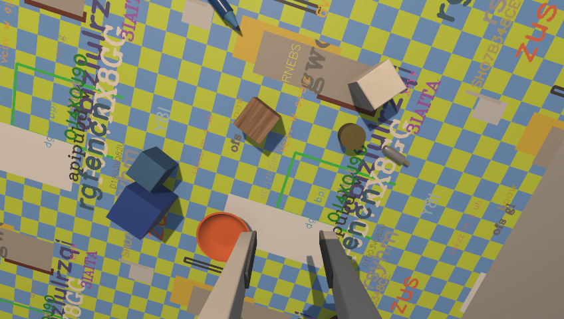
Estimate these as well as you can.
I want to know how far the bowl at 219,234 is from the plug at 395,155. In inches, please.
10.9
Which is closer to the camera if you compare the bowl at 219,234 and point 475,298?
bowl at 219,234
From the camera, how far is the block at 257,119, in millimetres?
324
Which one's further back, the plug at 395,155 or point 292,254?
point 292,254
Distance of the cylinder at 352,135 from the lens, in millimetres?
341
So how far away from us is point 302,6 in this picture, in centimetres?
33.1
